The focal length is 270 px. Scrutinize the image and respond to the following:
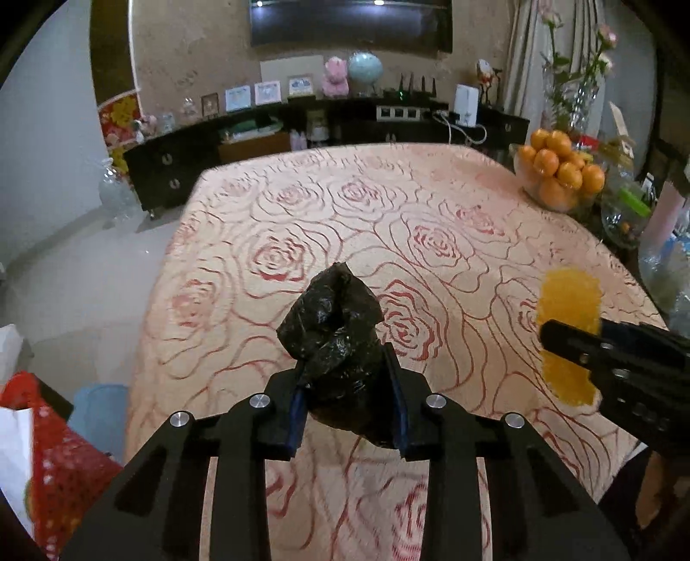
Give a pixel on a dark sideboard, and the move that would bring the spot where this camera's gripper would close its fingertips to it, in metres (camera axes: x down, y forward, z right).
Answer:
(302,133), offset (-0.886, 1.166, -0.238)

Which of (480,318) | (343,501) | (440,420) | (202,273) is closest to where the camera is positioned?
(440,420)

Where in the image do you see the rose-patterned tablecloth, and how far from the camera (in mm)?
[345,215], 325 mm

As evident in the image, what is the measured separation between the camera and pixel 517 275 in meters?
0.247

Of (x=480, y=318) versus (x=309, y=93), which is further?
(x=309, y=93)

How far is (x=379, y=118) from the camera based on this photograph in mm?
1117

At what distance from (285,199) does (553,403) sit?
0.394m

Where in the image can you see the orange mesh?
(569,302)

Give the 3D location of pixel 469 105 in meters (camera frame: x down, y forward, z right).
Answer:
(-0.991, 1.092, 0.681)

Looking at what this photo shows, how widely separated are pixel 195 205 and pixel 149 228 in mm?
1118

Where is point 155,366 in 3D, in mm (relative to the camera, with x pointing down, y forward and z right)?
(67, 176, -159)

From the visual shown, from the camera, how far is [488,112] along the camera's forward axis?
121.5 centimetres

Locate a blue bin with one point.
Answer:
(99,414)

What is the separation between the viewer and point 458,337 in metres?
0.197

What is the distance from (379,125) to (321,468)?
53.01 inches

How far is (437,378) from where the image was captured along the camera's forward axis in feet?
0.572

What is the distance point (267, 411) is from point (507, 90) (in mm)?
2245

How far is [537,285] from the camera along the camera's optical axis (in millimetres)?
235

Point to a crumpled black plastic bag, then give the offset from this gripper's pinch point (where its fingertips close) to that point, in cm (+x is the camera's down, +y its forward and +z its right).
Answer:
(334, 332), offset (-1.9, -3.8, -0.4)

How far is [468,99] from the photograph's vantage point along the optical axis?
1067 mm

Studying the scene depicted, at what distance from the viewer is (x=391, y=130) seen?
1.150 meters

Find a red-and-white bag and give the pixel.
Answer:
[38, 452]

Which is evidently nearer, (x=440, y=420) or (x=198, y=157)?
(x=440, y=420)
